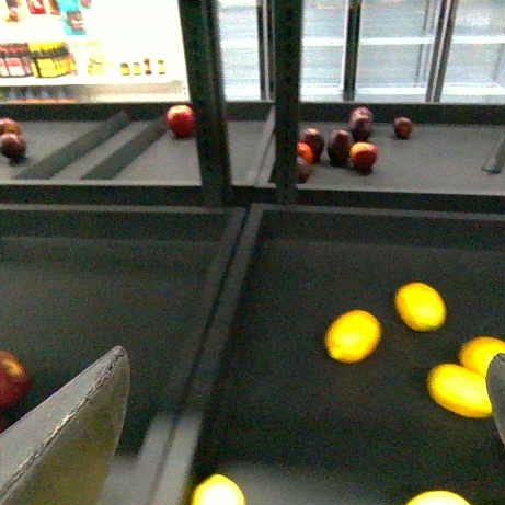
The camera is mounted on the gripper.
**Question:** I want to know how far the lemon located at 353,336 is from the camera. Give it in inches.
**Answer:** 24.3

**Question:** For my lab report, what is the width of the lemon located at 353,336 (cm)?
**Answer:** 8.8

